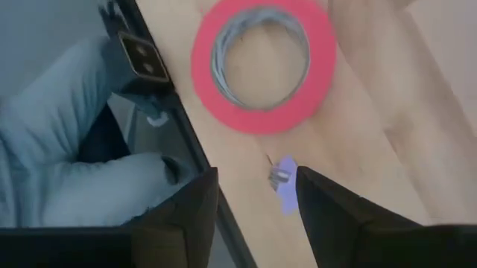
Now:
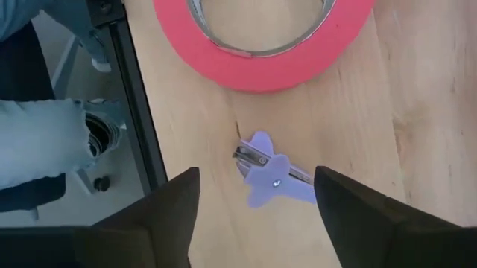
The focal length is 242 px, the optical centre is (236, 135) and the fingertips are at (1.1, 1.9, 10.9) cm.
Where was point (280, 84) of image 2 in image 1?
[288, 124]
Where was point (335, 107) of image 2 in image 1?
[336, 129]
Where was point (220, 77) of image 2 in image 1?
[248, 128]
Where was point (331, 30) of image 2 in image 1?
[312, 81]
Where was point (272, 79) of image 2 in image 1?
[282, 122]
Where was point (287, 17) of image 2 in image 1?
[284, 75]
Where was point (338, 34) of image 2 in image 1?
[318, 82]
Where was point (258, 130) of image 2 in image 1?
[283, 157]
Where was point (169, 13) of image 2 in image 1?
[207, 96]
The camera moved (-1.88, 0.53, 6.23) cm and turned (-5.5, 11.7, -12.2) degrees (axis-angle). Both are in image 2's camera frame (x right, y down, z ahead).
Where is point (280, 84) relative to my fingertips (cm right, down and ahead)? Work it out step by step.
Same point in image 1: (288, 124)
Lens distortion: small
Without the rotation = (288, 124) rotated by (5.5, -11.7, 12.2) degrees = (242, 107)
Parallax in x = 242 - 280 = -38 px
Pixels from centre = 242 - 236 = 6 px
Depth = (focal length * move right - pixels from centre * move ahead) / parallax = (242 * (-1.88) - 6 * 6.23) / (-38) = (-454.96 - 37.38) / (-38) = -492.34 / (-38) = 13.0 cm
Right of the camera = (x - centre x) * depth / focal length = (280 - 236) * 13.0 / 242 = 2.4 cm
Down from the camera = (y - centre y) * depth / focal length = (84 - 135) * 13.0 / 242 = -2.7 cm
From the fingertips = (right, down, depth) - fingertips = (2.4, -2.7, 13.0) - (1.1, 1.9, 10.9) = (1.3, -4.6, 2.1) cm
Would the fingertips close on that exact spot? no
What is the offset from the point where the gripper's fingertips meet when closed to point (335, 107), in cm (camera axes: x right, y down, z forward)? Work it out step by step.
Same point in image 1: (336, 129)
Lens distortion: small
Without the rotation = (336, 129) rotated by (5.5, -11.7, 12.2) degrees = (284, 122)
Parallax in x = 284 - 335 = -51 px
Pixels from centre = 284 - 236 = 48 px
Depth = (focal length * move right - pixels from centre * move ahead) / parallax = (242 * (-1.88) - 48 * 6.23) / (-51) = (-454.96 - 299.04) / (-51) = -754 / (-51) = 14.8 cm
Right of the camera = (x - centre x) * depth / focal length = (335 - 236) * 14.8 / 242 = 6.1 cm
Down from the camera = (y - centre y) * depth / focal length = (107 - 135) * 14.8 / 242 = -1.7 cm
From the fingertips = (right, down, depth) - fingertips = (6.1, -1.7, 14.8) - (1.1, 1.9, 10.9) = (5.0, -3.6, 3.9) cm
Would the fingertips close on that exact spot? no
